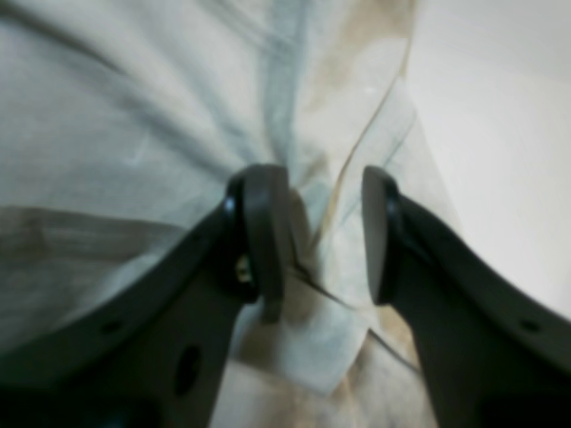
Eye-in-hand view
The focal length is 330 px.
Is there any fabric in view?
Yes, a crumpled cloth.
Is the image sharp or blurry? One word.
Blurry
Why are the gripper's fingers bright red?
They aren't red; they're black.
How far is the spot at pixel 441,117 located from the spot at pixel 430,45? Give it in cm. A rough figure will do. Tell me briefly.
approx 3 cm
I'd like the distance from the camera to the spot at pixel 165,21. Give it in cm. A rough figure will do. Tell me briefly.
About 13 cm.
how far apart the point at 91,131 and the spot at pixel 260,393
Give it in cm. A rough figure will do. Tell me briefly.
Somewhere around 12 cm.
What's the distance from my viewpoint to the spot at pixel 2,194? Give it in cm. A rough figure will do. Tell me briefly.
Depth: 13 cm.
